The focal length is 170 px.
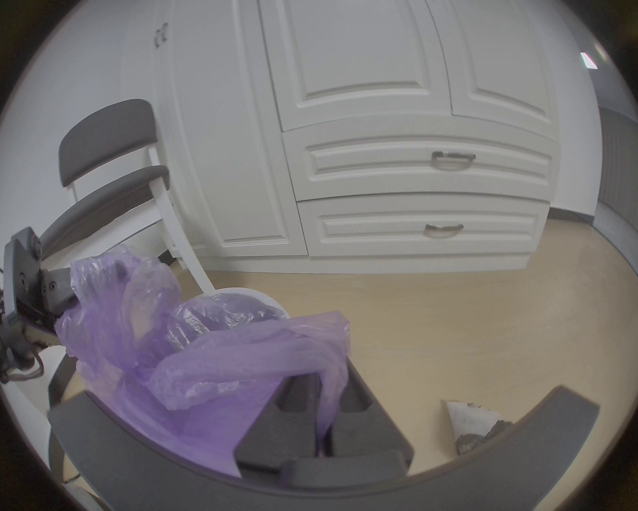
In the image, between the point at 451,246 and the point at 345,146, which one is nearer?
the point at 345,146

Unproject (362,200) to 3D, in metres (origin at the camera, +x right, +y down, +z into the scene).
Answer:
(0.109, -0.140, 0.418)

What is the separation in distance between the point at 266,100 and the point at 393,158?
1.102 feet

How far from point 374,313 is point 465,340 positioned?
0.234 metres

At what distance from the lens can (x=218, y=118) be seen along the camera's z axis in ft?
1.173

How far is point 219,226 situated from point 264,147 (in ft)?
1.101

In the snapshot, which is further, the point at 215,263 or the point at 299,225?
the point at 215,263

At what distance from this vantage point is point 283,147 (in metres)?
0.383

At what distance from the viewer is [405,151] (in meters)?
0.325

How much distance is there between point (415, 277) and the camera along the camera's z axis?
49.7 centimetres

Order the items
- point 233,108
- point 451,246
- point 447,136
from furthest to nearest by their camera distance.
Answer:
point 451,246 > point 233,108 > point 447,136

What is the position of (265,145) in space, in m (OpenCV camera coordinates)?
(-0.139, -0.285, 0.386)

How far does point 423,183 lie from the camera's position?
0.352 m

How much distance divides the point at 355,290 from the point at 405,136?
1.387ft

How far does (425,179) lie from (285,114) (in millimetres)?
366

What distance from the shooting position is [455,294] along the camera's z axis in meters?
0.405

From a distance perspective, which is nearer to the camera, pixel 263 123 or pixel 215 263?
pixel 263 123

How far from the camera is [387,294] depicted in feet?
1.531

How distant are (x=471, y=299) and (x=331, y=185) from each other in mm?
494

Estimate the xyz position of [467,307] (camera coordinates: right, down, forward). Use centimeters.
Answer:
(39.4, 13.8, 36.0)

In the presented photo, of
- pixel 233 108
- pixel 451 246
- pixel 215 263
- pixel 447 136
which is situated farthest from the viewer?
pixel 215 263

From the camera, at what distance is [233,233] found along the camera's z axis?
0.575 meters

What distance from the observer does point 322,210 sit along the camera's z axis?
45.7 cm
